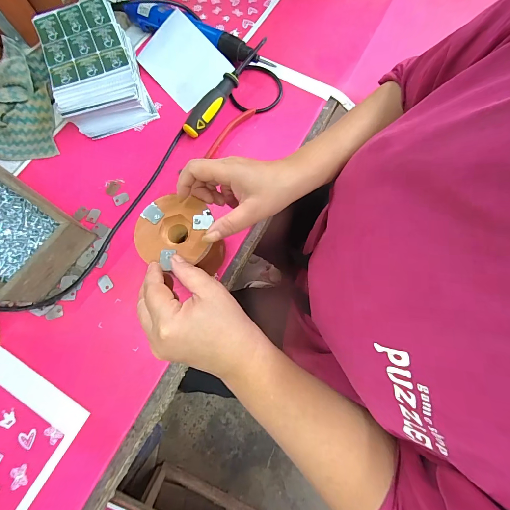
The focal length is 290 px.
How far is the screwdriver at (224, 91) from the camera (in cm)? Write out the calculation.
Edge pixels: (264, 38), (190, 137)
Physical size across the line of sight ≈ 18.6 cm
Apparent size = sqrt((264 - 190)^2 + (137 - 38)^2) = 124 px
Distance = focal length * physical size / apparent size = 290 * 18.6 / 124 = 43.5 cm
